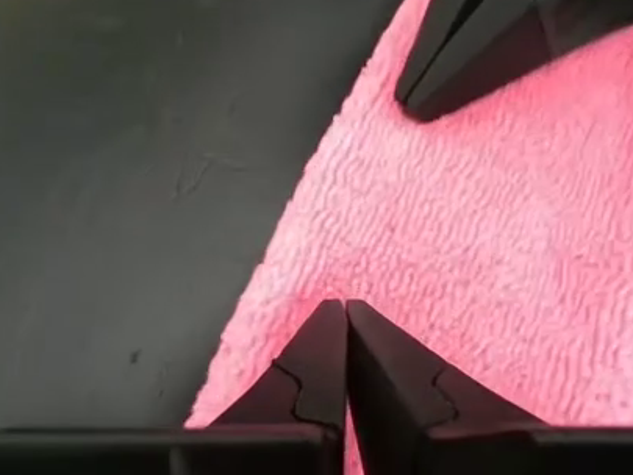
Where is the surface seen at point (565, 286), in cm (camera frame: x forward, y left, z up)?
(13.6, -6.6, -1.3)

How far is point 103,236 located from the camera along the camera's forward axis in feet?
0.415

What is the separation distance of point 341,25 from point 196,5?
1.74 inches

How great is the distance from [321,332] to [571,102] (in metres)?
0.115

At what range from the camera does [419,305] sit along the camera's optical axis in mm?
128

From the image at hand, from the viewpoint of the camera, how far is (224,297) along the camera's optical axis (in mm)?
127

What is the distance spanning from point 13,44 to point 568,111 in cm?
16.1

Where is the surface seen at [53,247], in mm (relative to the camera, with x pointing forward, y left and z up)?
(124, 66, -3)

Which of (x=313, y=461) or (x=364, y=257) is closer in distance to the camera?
(x=313, y=461)

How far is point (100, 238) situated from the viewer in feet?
0.414

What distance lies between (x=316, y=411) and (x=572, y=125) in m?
0.129

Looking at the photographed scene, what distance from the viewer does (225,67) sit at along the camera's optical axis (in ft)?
0.476

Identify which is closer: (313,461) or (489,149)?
(313,461)

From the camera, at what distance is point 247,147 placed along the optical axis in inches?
5.48

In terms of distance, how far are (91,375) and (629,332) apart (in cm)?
13.6

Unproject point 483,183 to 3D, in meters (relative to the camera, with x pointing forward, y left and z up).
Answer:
(0.141, -0.046, 0.015)

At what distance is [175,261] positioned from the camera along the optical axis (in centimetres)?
12.8

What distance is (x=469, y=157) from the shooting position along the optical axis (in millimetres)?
143

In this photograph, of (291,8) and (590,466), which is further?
(291,8)

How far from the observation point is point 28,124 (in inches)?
5.17
